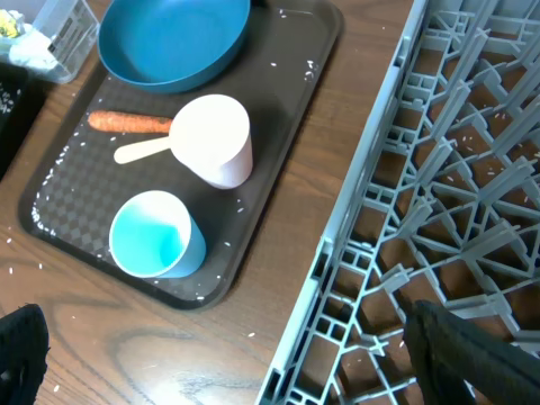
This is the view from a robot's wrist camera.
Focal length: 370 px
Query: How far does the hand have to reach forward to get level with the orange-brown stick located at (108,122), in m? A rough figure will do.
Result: 0.37
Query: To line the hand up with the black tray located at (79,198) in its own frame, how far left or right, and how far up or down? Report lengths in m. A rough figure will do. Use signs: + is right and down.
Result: [-0.18, 0.11]
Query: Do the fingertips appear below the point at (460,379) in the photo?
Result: no
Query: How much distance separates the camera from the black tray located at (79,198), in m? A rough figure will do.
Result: 0.45
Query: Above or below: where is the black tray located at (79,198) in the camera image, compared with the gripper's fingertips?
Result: above
